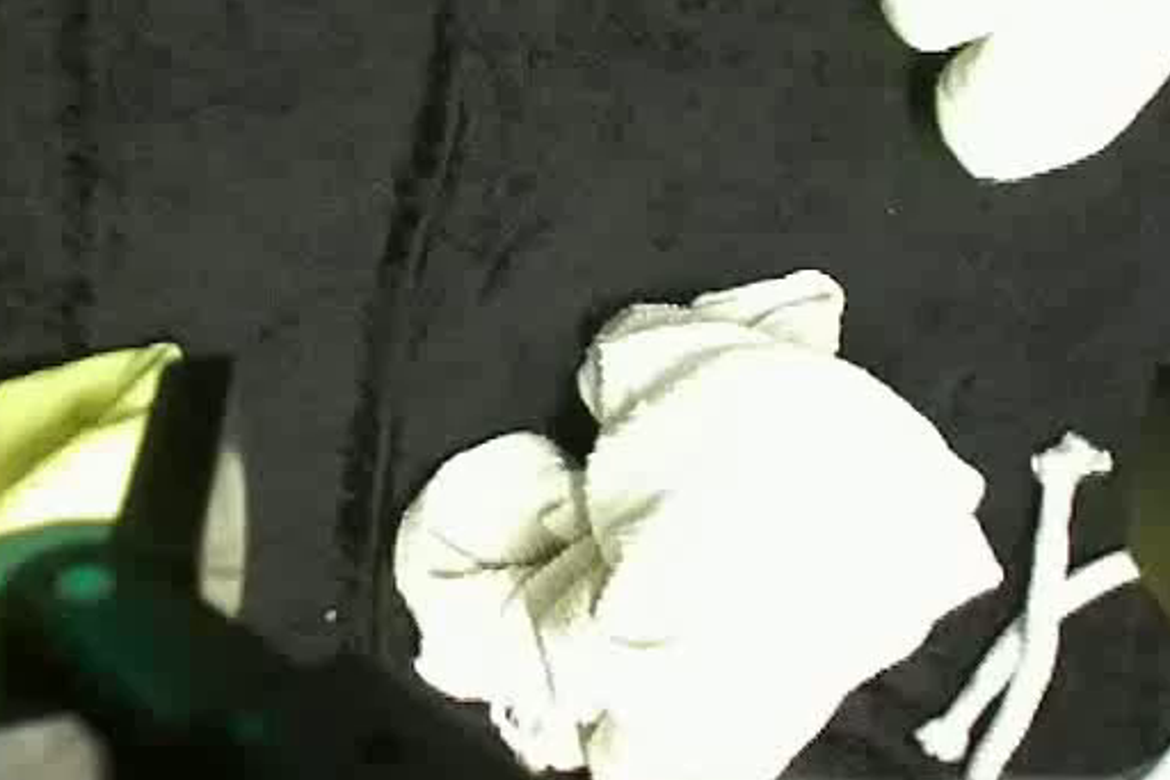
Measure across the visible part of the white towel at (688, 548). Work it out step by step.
Real size ≈ 12.7 cm
Opposite edges: (596, 442), (832, 713)
Size in the image = √((832 − 596)² + (713 − 442)²) = 359 px
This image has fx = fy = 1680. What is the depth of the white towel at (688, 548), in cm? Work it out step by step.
Depth = focal length × real size ÷ size in the image = 1680 × 12.7 ÷ 359 = 59.4 cm
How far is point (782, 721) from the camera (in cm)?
58.2
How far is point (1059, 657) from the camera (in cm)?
78.9
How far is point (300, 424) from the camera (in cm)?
62.4
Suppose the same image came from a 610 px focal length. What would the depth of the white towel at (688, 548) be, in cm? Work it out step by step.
Depth = focal length × real size ÷ size in the image = 610 × 12.7 ÷ 359 = 21.6 cm
